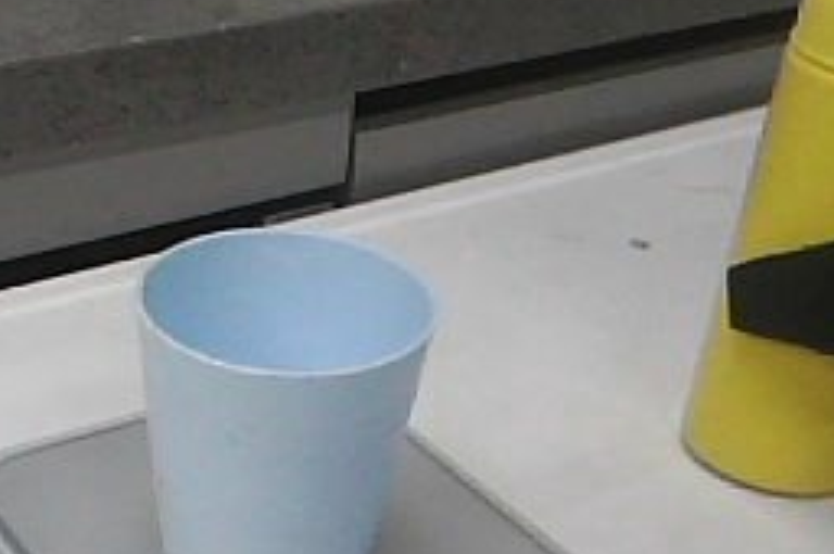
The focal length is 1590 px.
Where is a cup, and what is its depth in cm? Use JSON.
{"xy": [281, 334], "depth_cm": 44.4}
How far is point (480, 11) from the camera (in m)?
0.722
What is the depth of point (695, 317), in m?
0.660
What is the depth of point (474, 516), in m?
0.471
